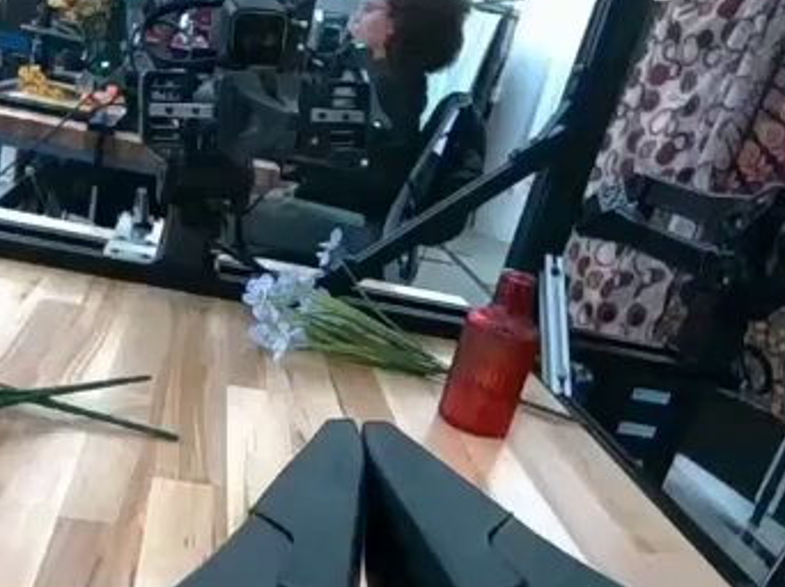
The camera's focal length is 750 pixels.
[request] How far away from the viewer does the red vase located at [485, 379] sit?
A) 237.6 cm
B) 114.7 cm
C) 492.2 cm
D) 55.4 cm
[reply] D) 55.4 cm
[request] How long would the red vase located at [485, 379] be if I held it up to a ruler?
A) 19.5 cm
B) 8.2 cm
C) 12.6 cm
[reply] C) 12.6 cm
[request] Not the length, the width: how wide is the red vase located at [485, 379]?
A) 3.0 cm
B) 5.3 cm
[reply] B) 5.3 cm
